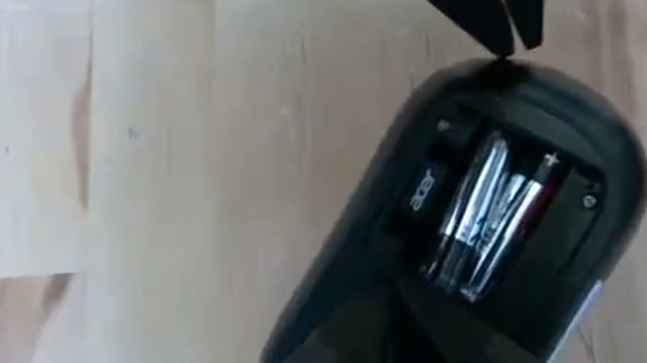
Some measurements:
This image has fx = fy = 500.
How far does pixel (x=164, y=116) lie from the point of view of this shot, in mm?
163
Give me the range from the camera to pixel (x=623, y=247). Report lengths in mm.
108
distance camera pixel (x=261, y=197)
Report lengths in mm.
151
